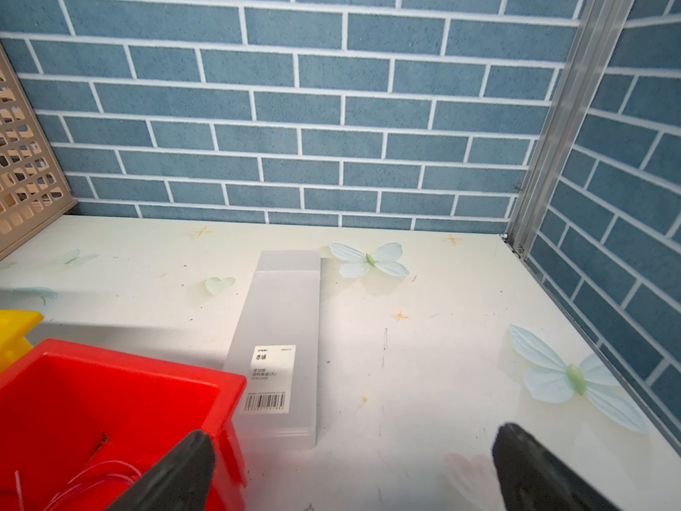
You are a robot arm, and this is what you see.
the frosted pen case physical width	73 mm
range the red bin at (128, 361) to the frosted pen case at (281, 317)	131 mm
